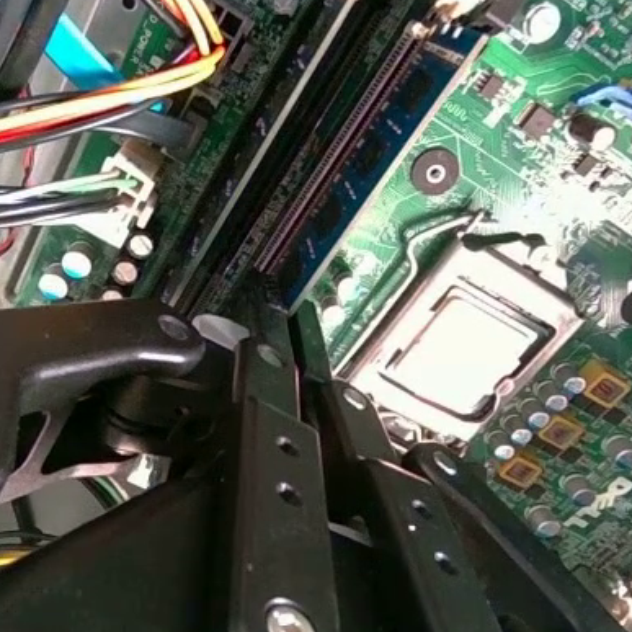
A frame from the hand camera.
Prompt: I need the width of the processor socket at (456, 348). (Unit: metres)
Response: 0.054 metres

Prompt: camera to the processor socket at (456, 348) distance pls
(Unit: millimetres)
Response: 183 millimetres

